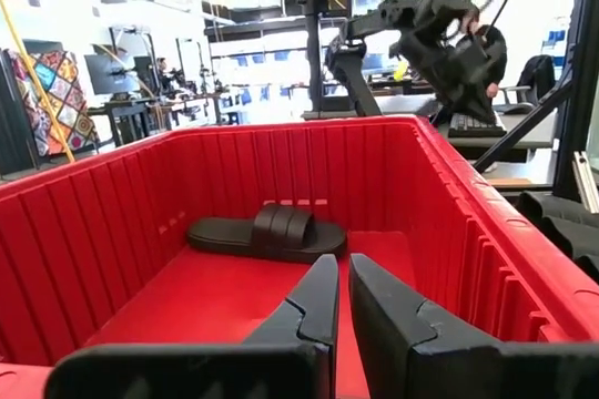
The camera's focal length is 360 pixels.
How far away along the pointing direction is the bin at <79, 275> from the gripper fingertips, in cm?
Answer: 26.6
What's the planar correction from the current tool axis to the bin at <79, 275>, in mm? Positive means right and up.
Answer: (-280, -167)
